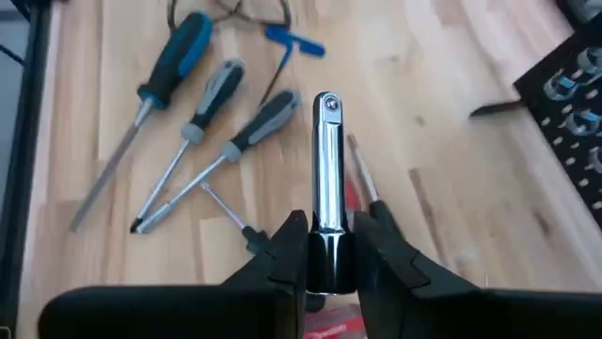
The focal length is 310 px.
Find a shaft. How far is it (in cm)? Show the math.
Location: (147, 104)
Opposite edges: (72, 231), (151, 99)
Apparent size = √((151 - 72)² + (231 - 99)²) = 154 px
Physical size ≈ 13.6 cm
Distance = focal length · physical size / apparent size = 310 · 13.6 / 154 = 27.4 cm
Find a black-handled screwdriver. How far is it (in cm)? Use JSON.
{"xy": [189, 40], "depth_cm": 31.8}
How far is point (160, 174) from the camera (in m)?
0.291
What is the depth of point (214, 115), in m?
0.322
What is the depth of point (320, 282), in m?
0.092
